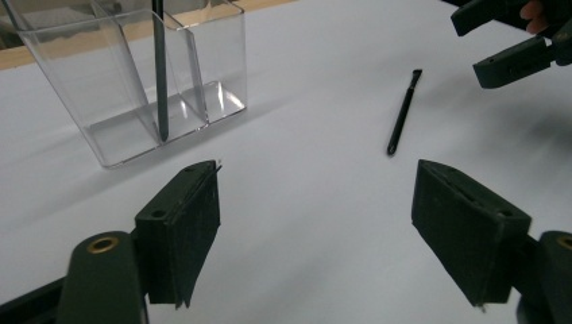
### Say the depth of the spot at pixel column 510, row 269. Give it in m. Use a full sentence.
The camera is separated from the spot at pixel column 510, row 269 by 0.068 m.

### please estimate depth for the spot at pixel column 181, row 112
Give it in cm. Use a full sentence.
The depth of the spot at pixel column 181, row 112 is 22.3 cm.

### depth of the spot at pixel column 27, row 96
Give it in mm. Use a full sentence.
The spot at pixel column 27, row 96 has a depth from the camera of 265 mm.

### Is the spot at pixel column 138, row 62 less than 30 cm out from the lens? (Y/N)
Y

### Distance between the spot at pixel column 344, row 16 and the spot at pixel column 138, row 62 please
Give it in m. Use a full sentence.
The 3D distance between the spot at pixel column 344, row 16 and the spot at pixel column 138, row 62 comes to 0.341 m.

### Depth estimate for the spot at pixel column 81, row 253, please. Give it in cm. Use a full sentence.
Measured from the camera, the spot at pixel column 81, row 253 is 6.2 cm away.

